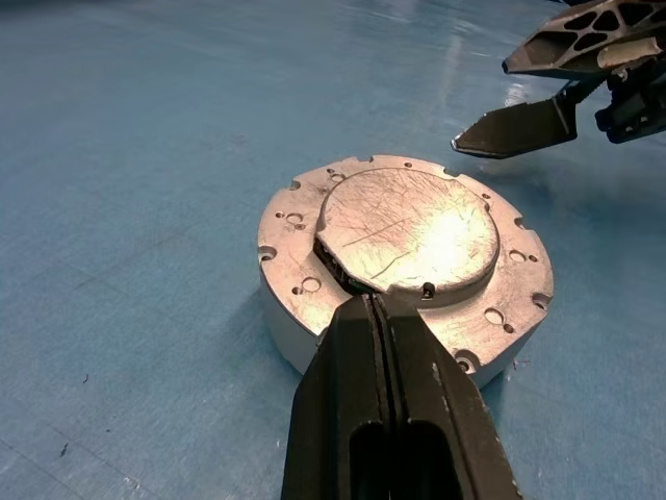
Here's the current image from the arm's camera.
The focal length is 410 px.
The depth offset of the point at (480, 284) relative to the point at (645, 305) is -5.8 centimetres.
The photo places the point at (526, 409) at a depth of 13.1 centimetres.
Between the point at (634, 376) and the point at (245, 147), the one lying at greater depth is the point at (245, 147).
